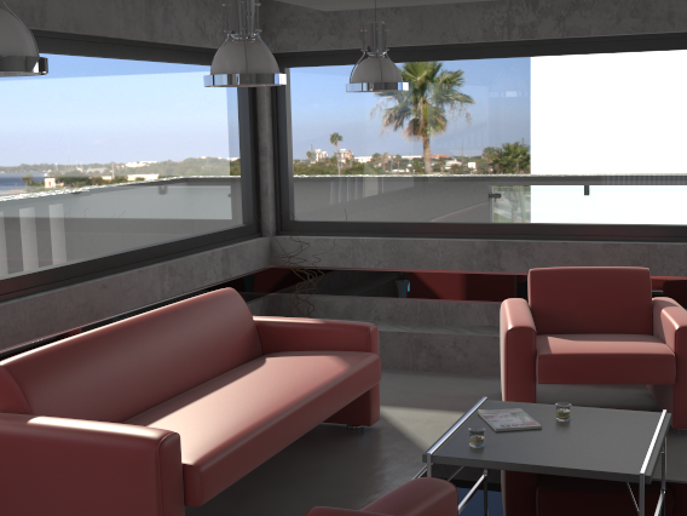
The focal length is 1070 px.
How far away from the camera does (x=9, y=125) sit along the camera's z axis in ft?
20.0

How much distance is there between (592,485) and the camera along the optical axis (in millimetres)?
5553

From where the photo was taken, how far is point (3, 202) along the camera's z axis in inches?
238

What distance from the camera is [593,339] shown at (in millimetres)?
6702

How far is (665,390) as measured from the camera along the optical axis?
6580 millimetres

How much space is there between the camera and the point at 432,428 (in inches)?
262

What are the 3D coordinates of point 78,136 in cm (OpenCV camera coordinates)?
(-164, -75, 669)

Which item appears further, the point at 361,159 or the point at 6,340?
the point at 361,159

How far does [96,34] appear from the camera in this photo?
21.6 ft

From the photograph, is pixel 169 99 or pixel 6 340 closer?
pixel 6 340

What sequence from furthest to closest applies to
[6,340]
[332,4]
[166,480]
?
[332,4] > [6,340] > [166,480]

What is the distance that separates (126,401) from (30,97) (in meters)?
2.01

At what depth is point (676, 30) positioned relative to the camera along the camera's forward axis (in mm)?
7536

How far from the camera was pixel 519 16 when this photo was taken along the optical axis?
312 inches

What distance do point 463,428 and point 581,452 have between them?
64cm

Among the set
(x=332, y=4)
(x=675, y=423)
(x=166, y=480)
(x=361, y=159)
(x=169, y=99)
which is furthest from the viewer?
(x=361, y=159)

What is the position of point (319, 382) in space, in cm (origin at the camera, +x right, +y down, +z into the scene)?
(-13, 67, 576)

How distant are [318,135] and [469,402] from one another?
2774 mm

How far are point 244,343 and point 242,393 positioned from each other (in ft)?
3.30

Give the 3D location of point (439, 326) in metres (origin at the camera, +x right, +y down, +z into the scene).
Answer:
(0.75, 0.53, 8.35)

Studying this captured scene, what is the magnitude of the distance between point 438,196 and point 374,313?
1067 mm

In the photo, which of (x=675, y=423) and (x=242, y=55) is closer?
(x=242, y=55)

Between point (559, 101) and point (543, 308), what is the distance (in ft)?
5.99
